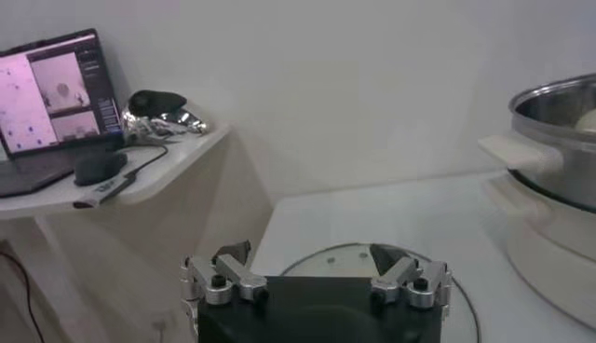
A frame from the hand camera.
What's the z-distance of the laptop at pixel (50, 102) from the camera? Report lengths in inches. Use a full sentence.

The laptop at pixel (50, 102) sits 27.6 inches from the camera.

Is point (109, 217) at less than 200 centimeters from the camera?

Yep.

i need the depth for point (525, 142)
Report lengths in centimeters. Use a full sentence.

The distance from the camera to point (525, 142) is 31.5 centimeters.

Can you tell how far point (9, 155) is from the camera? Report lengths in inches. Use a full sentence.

From where the picture was taken, point (9, 155) is about 29.6 inches away.

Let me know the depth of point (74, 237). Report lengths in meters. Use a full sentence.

The z-distance from the camera to point (74, 237) is 0.891 meters.

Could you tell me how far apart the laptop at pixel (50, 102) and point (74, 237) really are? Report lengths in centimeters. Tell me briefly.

Straight-line distance, the laptop at pixel (50, 102) to point (74, 237): 40.7 centimeters.

